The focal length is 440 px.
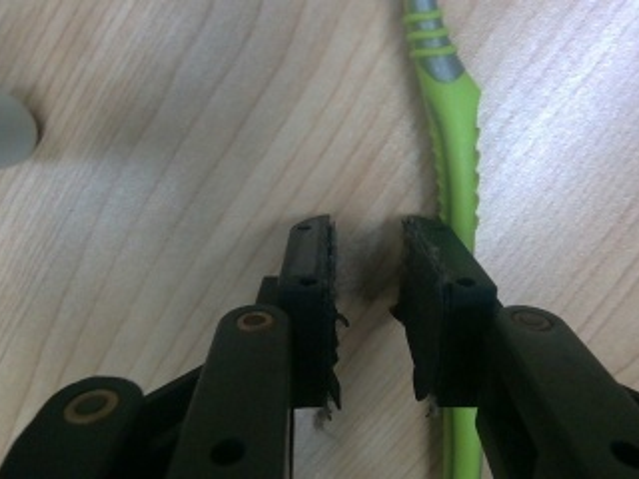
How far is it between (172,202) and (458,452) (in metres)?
0.090

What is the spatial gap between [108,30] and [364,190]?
0.223 feet

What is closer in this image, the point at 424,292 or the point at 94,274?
the point at 424,292

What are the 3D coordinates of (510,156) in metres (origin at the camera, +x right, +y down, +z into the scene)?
(0.044, -0.019, 0.099)

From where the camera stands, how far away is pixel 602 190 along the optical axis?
0.100 m

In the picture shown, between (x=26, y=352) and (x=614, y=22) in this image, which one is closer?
(x=614, y=22)

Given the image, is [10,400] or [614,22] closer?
[614,22]

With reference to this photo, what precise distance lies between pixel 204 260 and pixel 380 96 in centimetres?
5.9

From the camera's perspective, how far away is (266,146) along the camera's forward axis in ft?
0.335

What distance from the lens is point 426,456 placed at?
0.123m

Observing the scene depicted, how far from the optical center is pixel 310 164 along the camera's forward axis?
0.337 feet

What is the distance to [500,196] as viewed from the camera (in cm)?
10.2

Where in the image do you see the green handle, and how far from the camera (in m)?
(456,150), 0.090 m

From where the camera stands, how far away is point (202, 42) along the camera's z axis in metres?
0.097

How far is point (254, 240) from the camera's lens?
0.109m

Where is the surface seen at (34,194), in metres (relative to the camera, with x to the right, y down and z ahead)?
(-0.071, -0.011, 0.109)

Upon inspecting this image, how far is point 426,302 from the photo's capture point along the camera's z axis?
0.078m
